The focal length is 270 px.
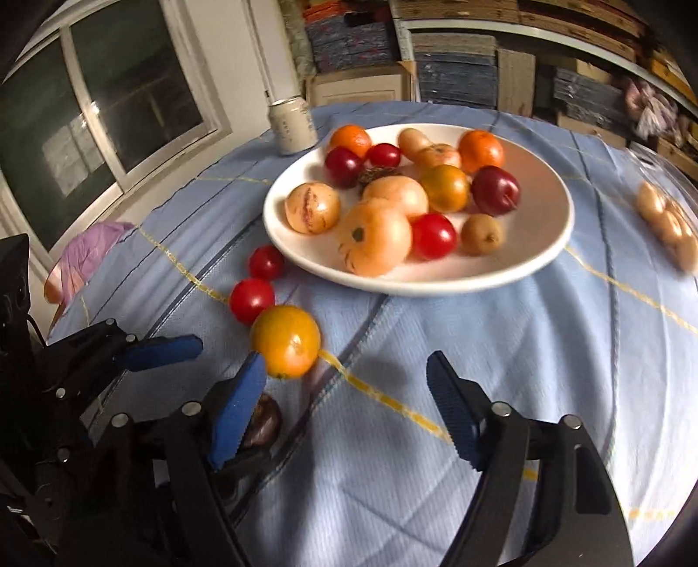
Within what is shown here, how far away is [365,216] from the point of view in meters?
0.147

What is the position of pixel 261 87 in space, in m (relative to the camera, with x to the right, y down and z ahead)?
(-0.455, -1.099, 1.119)

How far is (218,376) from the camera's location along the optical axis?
0.506 feet

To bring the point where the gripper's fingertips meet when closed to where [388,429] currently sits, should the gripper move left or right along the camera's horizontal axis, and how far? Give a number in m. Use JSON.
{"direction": "right", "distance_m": 0.020}

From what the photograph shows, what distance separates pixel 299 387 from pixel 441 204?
15.6 cm

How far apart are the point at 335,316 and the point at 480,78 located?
1310 millimetres

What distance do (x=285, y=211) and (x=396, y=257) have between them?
115 mm

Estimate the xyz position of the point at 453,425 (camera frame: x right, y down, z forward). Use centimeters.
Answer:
(3.8, 4.9, 7.9)

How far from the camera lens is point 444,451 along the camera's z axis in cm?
10.2

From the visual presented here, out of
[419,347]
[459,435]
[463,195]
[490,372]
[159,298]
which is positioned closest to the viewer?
[459,435]

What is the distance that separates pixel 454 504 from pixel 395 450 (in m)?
0.041

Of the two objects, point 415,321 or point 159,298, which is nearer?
point 415,321

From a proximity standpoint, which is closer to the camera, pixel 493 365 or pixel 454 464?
pixel 454 464

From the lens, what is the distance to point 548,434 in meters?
0.056

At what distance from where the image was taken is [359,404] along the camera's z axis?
0.127 metres

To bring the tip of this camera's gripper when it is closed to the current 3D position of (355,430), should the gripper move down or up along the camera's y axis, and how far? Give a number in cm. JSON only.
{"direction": "down", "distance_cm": 3.4}

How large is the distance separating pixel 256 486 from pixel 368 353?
9.8cm

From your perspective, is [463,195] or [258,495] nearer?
[258,495]

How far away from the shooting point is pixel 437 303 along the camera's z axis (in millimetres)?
156

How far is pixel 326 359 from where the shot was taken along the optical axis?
0.147 metres

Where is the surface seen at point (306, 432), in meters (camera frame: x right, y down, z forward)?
(-0.020, 0.074, 0.122)

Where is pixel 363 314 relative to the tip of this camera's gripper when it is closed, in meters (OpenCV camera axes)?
(0.011, -0.020, 0.034)

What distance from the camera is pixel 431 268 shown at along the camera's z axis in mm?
164

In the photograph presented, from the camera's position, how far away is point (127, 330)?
0.671 ft

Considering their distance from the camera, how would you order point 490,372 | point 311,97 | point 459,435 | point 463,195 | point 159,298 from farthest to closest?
point 311,97
point 159,298
point 463,195
point 490,372
point 459,435

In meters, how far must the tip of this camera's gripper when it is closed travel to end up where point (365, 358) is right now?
0.018

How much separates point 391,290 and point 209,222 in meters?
0.270
